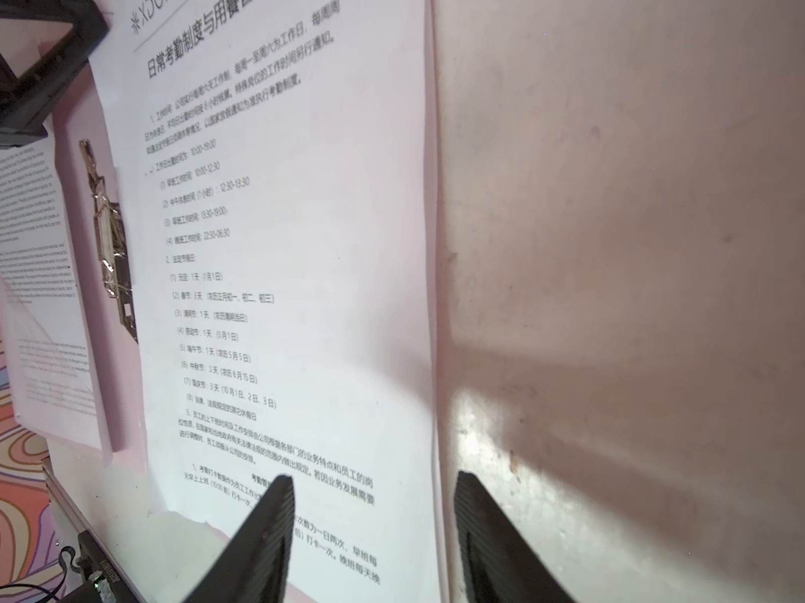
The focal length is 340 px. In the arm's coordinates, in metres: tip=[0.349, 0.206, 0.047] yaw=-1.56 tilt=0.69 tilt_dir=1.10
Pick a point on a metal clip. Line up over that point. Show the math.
Metal clip: at (111, 233)
Spot straight below the gripper: (418, 441)
Gap right in the image ≈ -0.234 m
Gap up in the image ≈ 0.070 m
Image right, in the arm's axes = (cos(yaw), sin(yaw)) = (cos(-1.56), sin(-1.56)) = (0.011, -1.000)
Image up, in the arm's axes = (-sin(yaw), cos(yaw)) = (1.000, 0.011)
Move = gap right × image right + gap up × image up = -0.234 × (0.011, -1.000) + 0.070 × (1.000, 0.011) = (0.067, 0.235) m
New position = tip + move = (0.349, 0.206) + (0.067, 0.235) = (0.416, 0.441) m
Length of the move = √(0.067² + 0.235²) = 0.244 m
Lined up already (within 0.02 m)? 0.244 ≥ 0.02, so no
